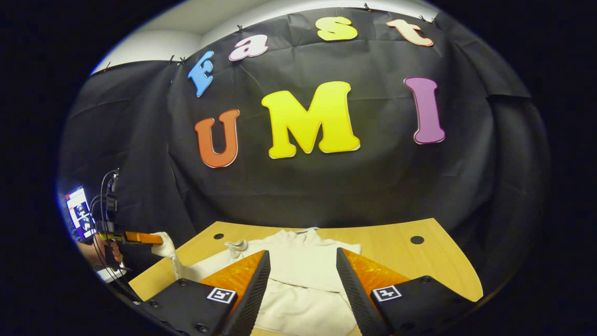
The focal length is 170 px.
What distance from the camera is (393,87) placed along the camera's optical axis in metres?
0.50

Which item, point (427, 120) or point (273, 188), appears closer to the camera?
point (427, 120)

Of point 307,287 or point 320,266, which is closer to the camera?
point 307,287

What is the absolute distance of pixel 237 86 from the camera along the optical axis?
27.25 inches

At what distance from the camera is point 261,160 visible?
71.8 centimetres

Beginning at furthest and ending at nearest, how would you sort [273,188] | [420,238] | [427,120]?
[273,188] → [427,120] → [420,238]

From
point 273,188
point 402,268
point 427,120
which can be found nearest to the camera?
point 402,268

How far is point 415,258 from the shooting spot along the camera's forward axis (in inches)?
13.40

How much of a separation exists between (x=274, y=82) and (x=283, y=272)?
81.4 cm

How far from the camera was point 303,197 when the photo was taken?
0.69m

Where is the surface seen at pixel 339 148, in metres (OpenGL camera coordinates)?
(0.152, 0.084, -0.605)

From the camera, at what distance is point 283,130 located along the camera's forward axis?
0.66 meters

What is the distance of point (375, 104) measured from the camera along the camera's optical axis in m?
0.54

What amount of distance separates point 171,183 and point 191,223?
1.092 ft

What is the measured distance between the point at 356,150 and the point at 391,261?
456 millimetres

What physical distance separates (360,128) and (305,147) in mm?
228

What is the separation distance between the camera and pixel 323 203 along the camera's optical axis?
0.67m

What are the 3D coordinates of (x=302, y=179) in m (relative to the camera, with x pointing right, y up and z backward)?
(0.018, -0.054, -0.675)

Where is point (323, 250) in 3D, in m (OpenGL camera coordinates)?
(0.081, -0.309, -0.478)

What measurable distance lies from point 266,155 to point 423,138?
2.167 feet

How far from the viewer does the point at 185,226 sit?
0.85 meters

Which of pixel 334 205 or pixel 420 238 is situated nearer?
pixel 420 238

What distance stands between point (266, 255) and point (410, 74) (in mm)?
804
